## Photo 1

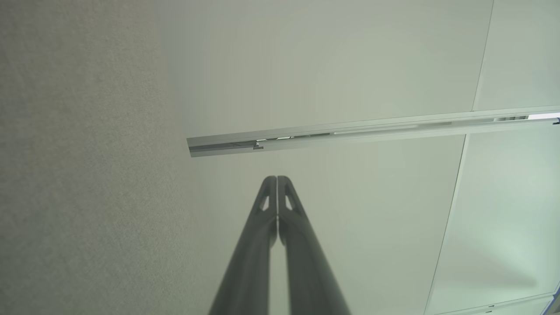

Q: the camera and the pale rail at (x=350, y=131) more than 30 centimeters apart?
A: Yes.
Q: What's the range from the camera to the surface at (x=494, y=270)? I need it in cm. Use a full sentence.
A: From the viewpoint of this photo, the surface at (x=494, y=270) is 101.5 centimeters away.
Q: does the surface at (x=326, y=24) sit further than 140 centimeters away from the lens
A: No.
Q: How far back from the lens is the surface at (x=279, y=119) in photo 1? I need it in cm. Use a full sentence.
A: Seen from the camera, the surface at (x=279, y=119) in photo 1 lies at a depth of 70.2 centimeters.
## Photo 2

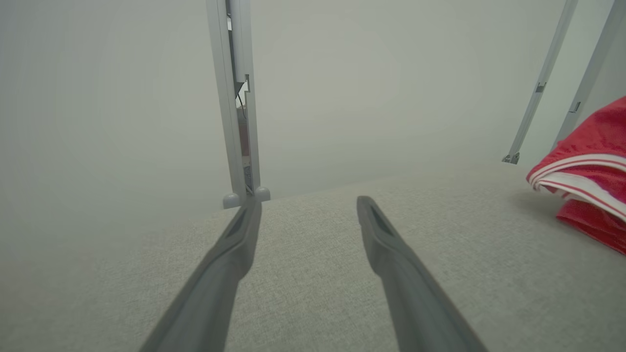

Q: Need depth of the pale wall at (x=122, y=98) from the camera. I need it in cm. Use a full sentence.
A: In camera coordinates, the pale wall at (x=122, y=98) has a depth of 41.3 centimeters.
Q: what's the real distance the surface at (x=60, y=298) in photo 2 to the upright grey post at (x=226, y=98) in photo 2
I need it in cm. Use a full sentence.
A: Going straight from the surface at (x=60, y=298) in photo 2 to the upright grey post at (x=226, y=98) in photo 2 covers 41.2 centimeters.
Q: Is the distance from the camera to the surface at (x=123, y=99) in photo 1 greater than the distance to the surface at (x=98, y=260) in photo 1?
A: Yes.
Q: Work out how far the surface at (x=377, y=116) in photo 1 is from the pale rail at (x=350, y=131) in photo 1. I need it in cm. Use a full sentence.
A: The direct distance between the surface at (x=377, y=116) in photo 1 and the pale rail at (x=350, y=131) in photo 1 works out to 10.4 centimeters.
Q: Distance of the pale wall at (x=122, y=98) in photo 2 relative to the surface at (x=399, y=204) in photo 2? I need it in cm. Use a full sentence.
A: The surface at (x=399, y=204) in photo 2 and the pale wall at (x=122, y=98) in photo 2 sit about 49.6 centimeters from each other.
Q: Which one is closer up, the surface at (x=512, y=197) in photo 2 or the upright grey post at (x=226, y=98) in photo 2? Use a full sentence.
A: Weighing the surface at (x=512, y=197) in photo 2 against the upright grey post at (x=226, y=98) in photo 2 for camera distance, the nearer is the surface at (x=512, y=197) in photo 2.
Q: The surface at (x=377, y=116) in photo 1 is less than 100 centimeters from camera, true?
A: Yes.
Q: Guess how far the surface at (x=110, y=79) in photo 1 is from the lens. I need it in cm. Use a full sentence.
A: The z-distance from the camera to the surface at (x=110, y=79) in photo 1 is 20.2 centimeters.
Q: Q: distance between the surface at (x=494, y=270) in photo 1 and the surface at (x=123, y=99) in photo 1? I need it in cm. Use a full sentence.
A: The distance separating the surface at (x=494, y=270) in photo 1 and the surface at (x=123, y=99) in photo 1 is roughly 158.5 centimeters.
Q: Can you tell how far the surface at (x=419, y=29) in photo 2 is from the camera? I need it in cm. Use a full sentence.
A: The surface at (x=419, y=29) in photo 2 is at a depth of 58.6 centimeters.
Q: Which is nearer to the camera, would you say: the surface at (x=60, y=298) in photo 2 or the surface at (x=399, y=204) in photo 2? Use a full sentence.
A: Between the surface at (x=60, y=298) in photo 2 and the surface at (x=399, y=204) in photo 2, the one closer to the camera is the surface at (x=60, y=298) in photo 2.
